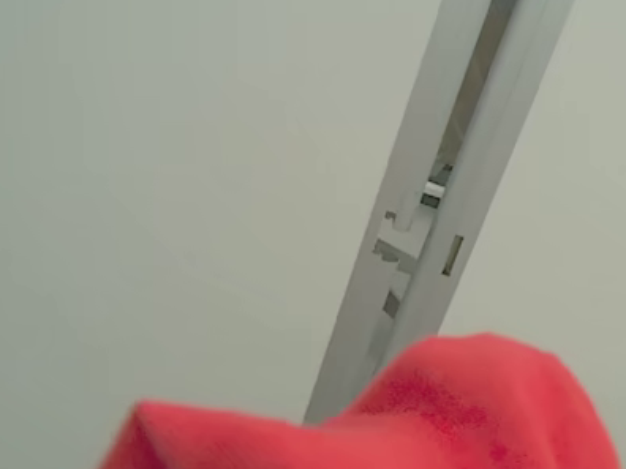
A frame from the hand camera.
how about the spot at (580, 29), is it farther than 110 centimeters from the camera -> no
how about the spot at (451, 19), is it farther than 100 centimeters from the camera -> no
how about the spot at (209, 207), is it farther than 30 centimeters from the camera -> yes
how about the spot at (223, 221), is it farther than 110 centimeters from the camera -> no
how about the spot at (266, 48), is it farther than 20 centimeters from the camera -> yes
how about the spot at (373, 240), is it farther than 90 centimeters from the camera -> no
